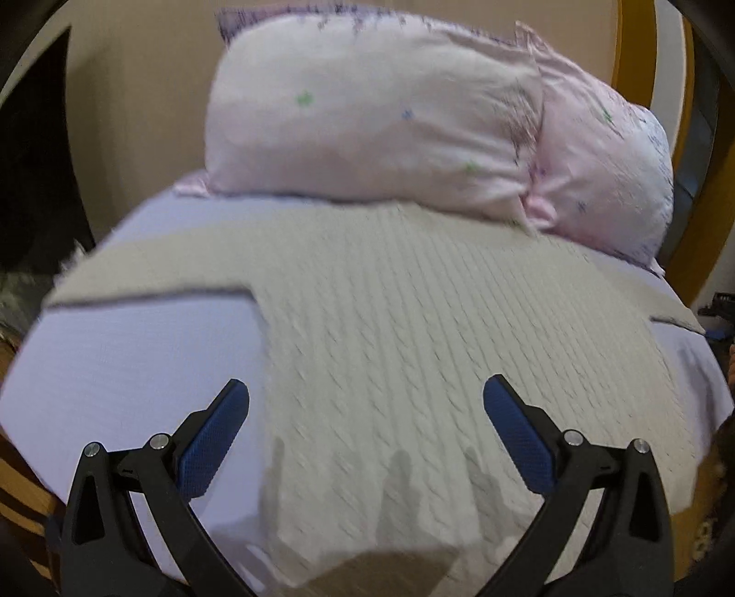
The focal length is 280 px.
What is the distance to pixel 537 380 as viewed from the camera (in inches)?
7.82

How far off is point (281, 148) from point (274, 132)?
0.082 ft

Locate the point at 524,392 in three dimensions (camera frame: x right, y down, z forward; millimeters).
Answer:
(122, 71, 189)

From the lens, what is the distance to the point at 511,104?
12.21 inches

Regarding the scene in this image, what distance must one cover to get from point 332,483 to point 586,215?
551 millimetres

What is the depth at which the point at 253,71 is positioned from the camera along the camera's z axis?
29.3 centimetres

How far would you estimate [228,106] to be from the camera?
317mm

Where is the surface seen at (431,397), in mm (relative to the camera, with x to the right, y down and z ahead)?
(44, 66, 183)

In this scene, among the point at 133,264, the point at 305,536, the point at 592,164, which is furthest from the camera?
the point at 592,164

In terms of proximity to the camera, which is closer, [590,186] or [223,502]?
[223,502]

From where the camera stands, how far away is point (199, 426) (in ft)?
0.24

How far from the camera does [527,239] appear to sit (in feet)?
1.23

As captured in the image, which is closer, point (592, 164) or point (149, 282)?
point (149, 282)

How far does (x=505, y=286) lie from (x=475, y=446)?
187mm

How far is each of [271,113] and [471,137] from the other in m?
0.28

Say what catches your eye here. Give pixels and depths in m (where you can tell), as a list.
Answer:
- lilac bed sheet (128, 358): 0.170 m
- cream cable-knit sweater (391, 331)

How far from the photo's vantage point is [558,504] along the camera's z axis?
4.1cm

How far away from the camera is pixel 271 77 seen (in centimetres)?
29.2
